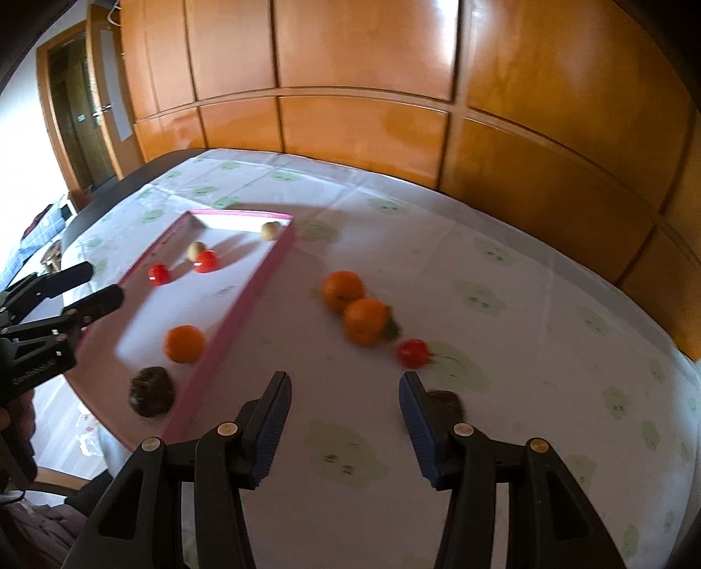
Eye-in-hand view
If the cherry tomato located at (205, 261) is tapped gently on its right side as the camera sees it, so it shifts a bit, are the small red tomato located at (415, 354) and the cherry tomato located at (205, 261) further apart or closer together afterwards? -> Further apart.
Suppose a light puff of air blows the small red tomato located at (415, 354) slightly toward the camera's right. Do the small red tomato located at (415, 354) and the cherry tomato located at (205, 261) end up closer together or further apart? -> Further apart.
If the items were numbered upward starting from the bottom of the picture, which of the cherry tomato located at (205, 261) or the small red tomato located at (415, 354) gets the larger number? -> The cherry tomato.
